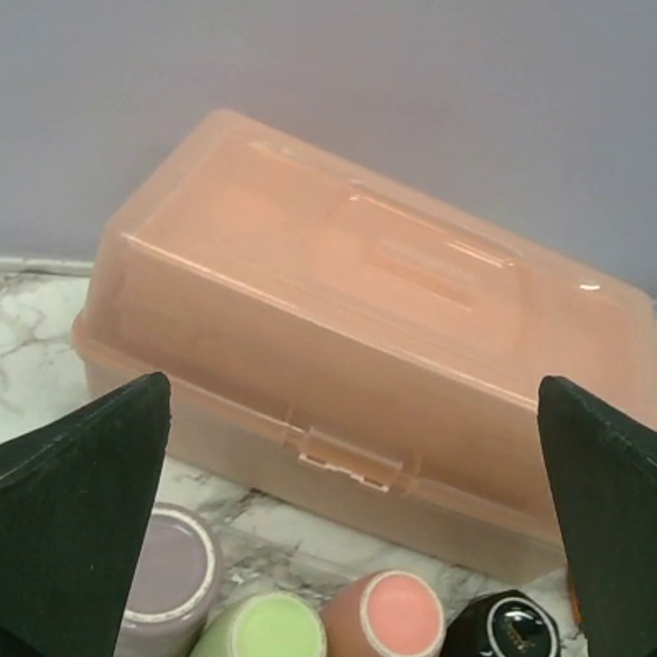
If a scanner swept across the photo starting from its left edge, which would it reach first, the pink mug at (382, 621) or the light green mug at (262, 647)?
the light green mug
Measuring how far the pink mug at (382, 621) is from the light green mug at (262, 647), with the tape's end hooked on the light green mug at (262, 647), which way does the tape run across the photo: left or right?
right
